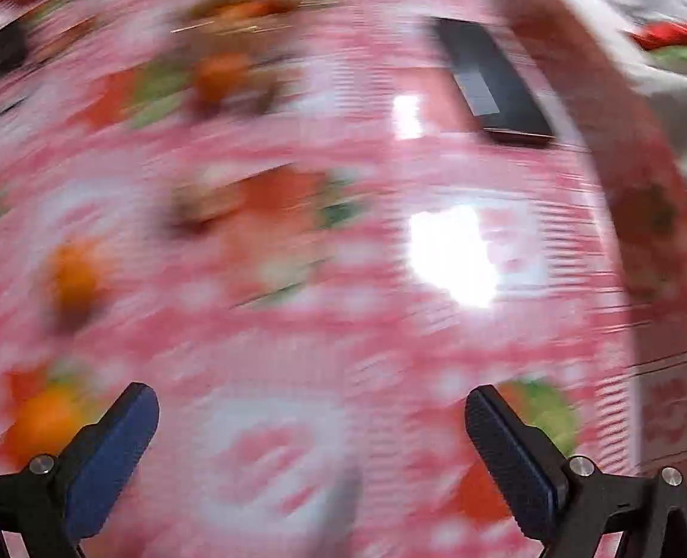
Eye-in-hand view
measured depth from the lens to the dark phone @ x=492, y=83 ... 0.280 meters
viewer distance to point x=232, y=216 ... 0.209 meters
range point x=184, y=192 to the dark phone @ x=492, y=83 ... 0.274 meters
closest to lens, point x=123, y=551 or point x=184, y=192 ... Point x=123, y=551
